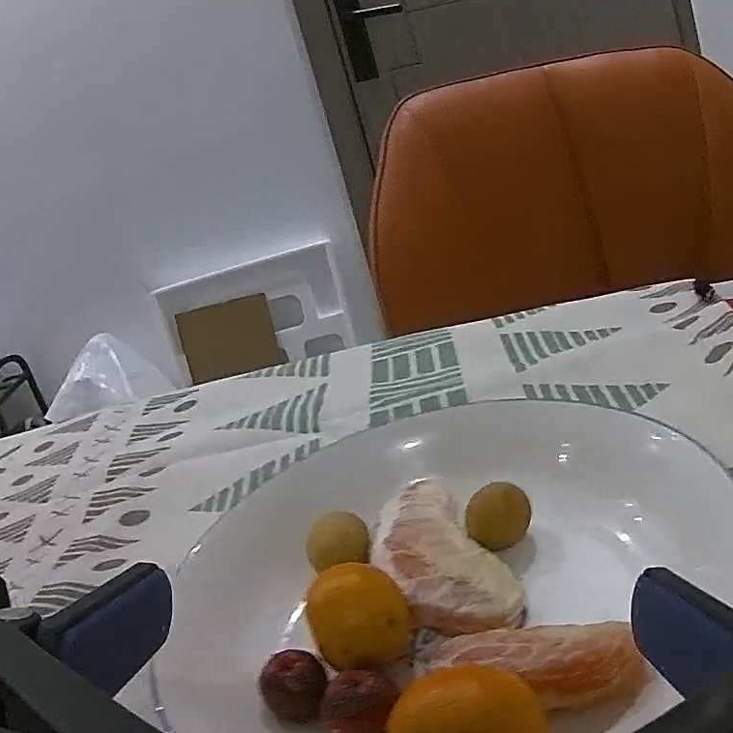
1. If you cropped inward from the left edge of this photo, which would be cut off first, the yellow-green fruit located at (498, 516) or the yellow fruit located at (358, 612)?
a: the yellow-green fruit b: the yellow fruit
b
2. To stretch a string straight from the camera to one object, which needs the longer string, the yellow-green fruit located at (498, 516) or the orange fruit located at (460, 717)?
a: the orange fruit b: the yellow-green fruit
b
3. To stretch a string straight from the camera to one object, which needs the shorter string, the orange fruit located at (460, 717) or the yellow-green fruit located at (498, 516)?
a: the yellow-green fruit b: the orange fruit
b
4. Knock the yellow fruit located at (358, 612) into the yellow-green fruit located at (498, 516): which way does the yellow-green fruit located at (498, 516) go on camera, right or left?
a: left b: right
b
